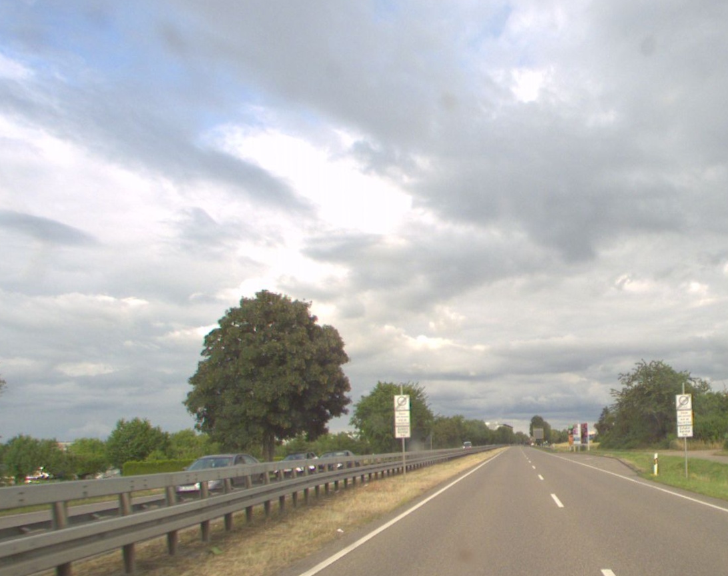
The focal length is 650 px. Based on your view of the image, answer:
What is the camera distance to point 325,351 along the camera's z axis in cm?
5134

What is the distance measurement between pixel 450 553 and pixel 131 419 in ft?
269

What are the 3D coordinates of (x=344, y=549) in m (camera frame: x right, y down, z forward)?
(-0.31, 3.71, 9.27)

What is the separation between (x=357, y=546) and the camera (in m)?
9.61

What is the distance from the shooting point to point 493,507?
48.1 feet

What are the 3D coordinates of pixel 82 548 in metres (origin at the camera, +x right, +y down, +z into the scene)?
(-2.62, 2.44, 6.57)

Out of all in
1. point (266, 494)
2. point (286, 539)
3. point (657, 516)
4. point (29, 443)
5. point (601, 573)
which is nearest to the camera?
point (601, 573)

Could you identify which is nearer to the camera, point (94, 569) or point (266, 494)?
point (94, 569)

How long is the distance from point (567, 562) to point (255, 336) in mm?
43906

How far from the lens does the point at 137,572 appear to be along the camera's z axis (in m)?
8.18

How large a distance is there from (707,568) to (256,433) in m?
43.7

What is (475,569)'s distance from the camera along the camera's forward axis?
7.26m

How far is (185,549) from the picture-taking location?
10143 millimetres

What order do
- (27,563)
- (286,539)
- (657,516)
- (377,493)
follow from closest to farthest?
(27,563) < (286,539) < (657,516) < (377,493)

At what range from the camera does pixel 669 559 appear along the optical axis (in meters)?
7.13

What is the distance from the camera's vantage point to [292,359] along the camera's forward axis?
49.4 meters

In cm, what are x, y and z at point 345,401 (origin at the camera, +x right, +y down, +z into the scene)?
(-144, 920, 5549)

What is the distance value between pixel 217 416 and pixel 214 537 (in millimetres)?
39161

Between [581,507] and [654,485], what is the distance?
743 centimetres

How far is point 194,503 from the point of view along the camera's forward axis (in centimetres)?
999

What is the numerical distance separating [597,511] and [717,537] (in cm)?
448

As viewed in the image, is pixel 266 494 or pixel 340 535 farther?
pixel 266 494

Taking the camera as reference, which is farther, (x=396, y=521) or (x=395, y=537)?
(x=396, y=521)
